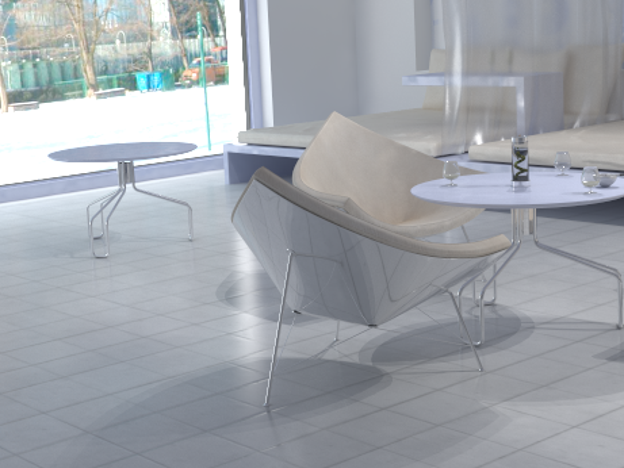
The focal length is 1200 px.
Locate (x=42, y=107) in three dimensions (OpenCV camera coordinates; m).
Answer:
(-2.39, -1.12, 10.49)

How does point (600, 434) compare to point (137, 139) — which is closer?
point (600, 434)

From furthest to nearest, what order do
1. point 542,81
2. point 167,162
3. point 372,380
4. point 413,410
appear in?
point 167,162 > point 542,81 > point 372,380 > point 413,410

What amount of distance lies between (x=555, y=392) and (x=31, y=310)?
2.42 metres

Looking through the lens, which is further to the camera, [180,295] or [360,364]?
[180,295]

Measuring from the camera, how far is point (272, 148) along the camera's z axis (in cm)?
847

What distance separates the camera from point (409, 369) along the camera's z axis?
13.6 feet

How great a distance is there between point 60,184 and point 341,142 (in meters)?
3.79

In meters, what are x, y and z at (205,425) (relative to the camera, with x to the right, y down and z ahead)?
(-0.33, 0.58, 3.65)

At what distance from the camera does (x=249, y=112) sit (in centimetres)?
1001

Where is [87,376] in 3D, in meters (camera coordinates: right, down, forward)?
(-0.79, 0.50, 4.20)

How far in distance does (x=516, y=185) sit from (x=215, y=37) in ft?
24.8

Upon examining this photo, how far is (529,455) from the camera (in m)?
3.33

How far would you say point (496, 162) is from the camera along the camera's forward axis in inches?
279

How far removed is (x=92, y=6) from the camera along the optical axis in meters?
10.7

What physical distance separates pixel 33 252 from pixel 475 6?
3029 millimetres

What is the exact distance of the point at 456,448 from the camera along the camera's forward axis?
11.1 ft

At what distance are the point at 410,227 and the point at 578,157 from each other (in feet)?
6.05

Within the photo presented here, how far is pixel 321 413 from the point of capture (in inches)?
147

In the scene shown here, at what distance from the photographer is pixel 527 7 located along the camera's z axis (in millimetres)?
7583

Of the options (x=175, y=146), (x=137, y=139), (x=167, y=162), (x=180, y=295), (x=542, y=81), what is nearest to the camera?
(x=180, y=295)

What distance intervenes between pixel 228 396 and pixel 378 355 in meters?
0.66
